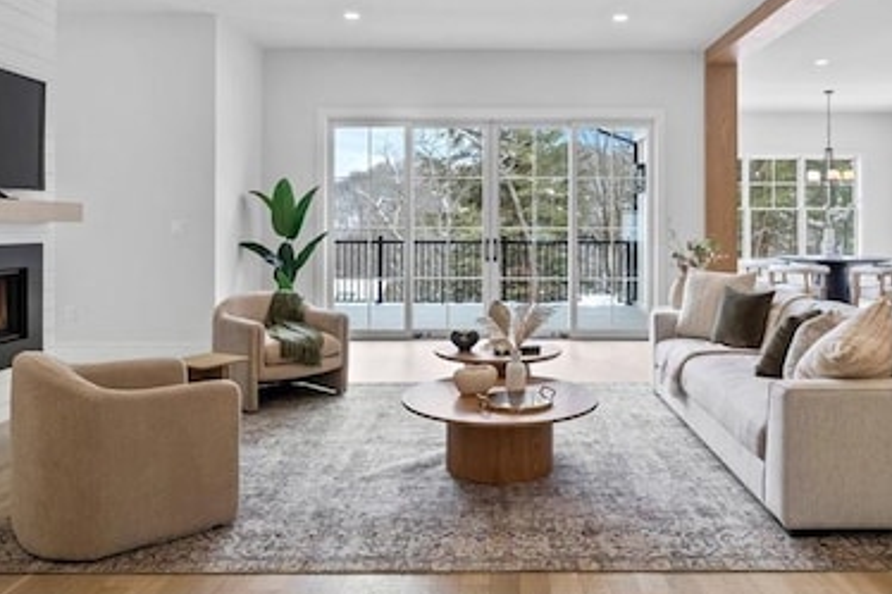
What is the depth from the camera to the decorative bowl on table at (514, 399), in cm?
351.4
